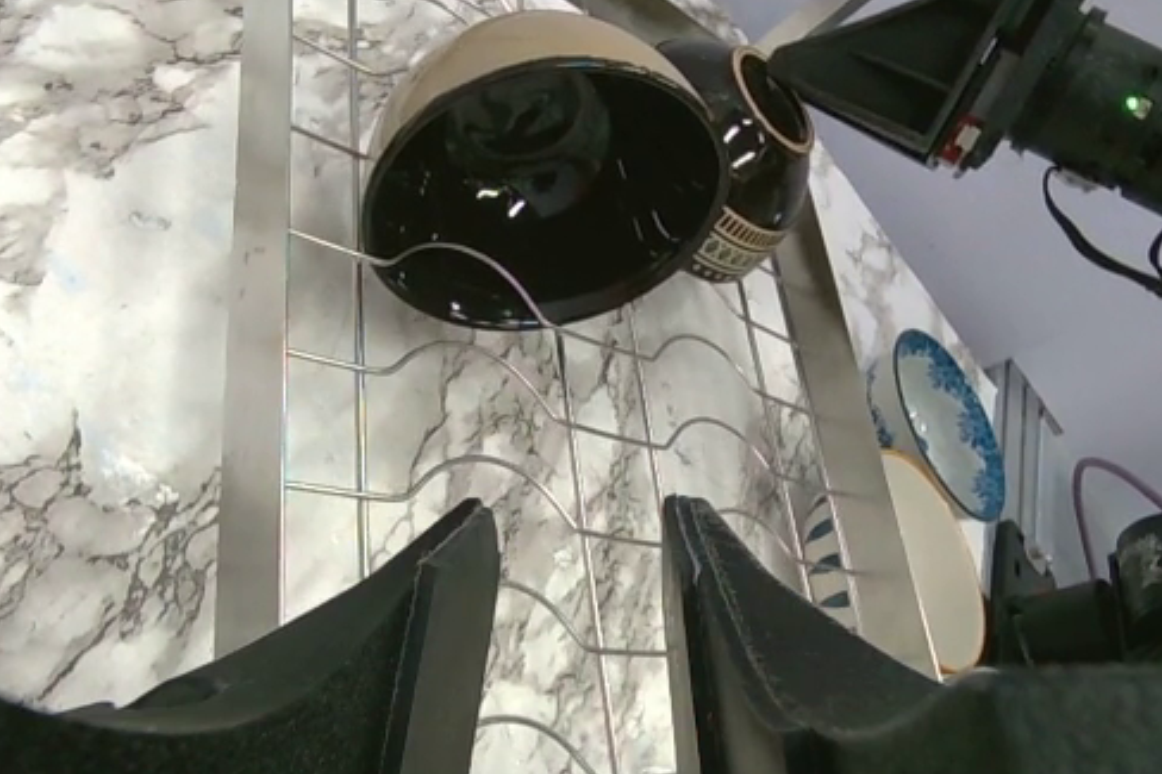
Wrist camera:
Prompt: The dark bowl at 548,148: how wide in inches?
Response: 4.0 in

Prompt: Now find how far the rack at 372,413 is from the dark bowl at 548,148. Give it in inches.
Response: 4.2 in

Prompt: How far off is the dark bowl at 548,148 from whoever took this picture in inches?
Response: 11.5 in

